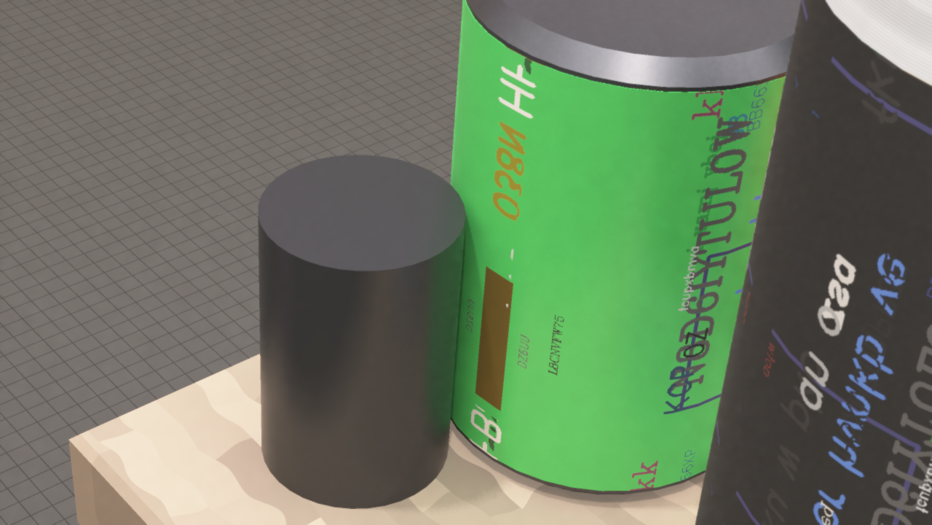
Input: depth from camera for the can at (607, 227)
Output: It's 12.3 in away.
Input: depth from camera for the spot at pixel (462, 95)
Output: It's 12.9 in away.
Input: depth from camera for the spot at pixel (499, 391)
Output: It's 13.7 in away.
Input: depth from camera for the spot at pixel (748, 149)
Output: It's 12.1 in away.
